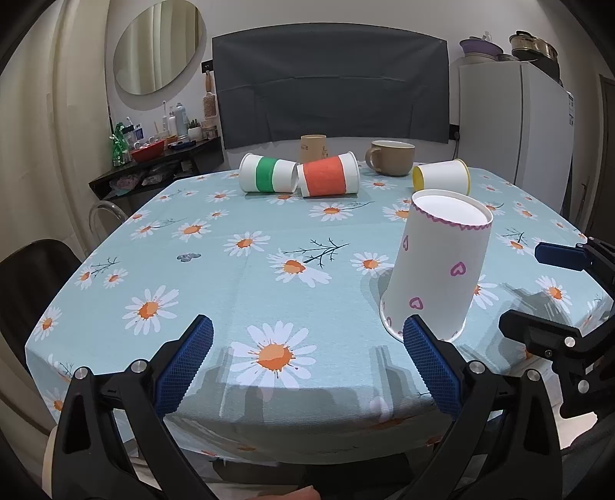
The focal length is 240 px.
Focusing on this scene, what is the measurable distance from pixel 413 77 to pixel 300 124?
63.3 centimetres

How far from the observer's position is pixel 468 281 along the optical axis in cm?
11.5

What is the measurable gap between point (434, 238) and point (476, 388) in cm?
7.9

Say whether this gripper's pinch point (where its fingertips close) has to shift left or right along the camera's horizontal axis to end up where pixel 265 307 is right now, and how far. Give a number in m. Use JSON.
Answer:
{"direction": "left", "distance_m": 0.033}

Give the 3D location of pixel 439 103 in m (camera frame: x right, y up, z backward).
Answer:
(0.683, 0.757, -0.904)

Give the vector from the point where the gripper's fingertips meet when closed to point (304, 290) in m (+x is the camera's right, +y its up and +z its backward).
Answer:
(-0.002, 0.001, -0.070)

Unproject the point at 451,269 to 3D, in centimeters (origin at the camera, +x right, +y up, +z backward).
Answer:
(7.9, -1.0, -11.2)

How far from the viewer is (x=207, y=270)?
231 millimetres

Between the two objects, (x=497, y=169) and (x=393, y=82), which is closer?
(x=497, y=169)

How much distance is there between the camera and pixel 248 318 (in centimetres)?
17.6

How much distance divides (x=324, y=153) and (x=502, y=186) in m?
0.488

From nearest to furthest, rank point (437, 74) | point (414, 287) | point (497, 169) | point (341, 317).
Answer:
1. point (414, 287)
2. point (341, 317)
3. point (497, 169)
4. point (437, 74)

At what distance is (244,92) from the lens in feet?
2.935

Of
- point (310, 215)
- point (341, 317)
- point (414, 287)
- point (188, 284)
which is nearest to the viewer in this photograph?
point (414, 287)

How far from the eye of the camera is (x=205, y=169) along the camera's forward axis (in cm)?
88.1

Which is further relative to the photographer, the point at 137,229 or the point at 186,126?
the point at 186,126

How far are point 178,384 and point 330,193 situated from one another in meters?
0.338

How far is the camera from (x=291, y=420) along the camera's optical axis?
4.28 inches

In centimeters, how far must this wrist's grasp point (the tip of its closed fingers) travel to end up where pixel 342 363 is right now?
4.5

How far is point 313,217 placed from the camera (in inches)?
12.56

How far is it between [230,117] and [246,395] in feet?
3.801

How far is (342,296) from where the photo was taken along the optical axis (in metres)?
0.191

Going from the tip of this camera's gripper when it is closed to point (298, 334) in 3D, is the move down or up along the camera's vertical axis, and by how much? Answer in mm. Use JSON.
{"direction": "down", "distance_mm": 25}

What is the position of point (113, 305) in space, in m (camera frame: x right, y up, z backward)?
(-0.205, -0.058, -0.185)

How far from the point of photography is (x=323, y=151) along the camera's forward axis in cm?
43.9

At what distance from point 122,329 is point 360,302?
0.707 ft
